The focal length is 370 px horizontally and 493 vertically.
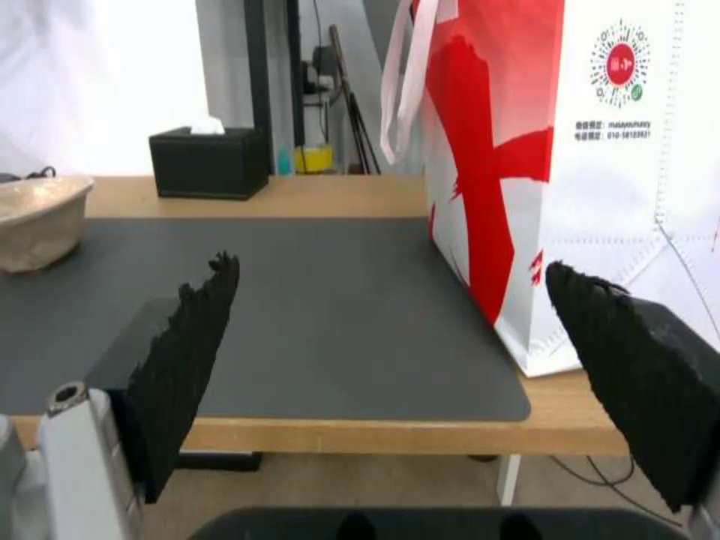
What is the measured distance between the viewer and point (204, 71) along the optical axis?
0.84 metres

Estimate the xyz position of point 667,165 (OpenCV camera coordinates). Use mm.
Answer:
(235, -61, 280)

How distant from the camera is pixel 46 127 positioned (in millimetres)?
886

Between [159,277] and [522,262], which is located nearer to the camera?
[522,262]

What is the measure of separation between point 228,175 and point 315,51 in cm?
207.8

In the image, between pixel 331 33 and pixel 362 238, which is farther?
pixel 331 33

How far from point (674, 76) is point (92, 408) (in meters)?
0.37

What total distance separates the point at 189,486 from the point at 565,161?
137.6cm

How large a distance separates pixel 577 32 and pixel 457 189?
0.437ft

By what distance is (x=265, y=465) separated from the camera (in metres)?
1.30

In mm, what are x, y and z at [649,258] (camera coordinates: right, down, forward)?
(235, -7, 297)

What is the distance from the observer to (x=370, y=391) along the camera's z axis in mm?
320

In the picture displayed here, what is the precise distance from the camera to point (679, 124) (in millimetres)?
274

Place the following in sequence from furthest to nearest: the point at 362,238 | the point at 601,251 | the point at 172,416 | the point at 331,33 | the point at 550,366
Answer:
the point at 331,33 > the point at 362,238 > the point at 550,366 > the point at 601,251 > the point at 172,416

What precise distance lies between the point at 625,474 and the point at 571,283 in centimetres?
154.9

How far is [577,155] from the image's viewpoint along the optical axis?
0.28 m

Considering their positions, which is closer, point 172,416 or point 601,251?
point 172,416

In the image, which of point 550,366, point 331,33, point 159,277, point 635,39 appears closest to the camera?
point 635,39

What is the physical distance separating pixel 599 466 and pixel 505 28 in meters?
1.42

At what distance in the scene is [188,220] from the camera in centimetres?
63.9

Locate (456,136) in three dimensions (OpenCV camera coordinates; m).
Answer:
(0.088, -0.094, 0.342)

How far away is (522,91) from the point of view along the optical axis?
11.01 inches

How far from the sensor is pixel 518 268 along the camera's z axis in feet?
1.02
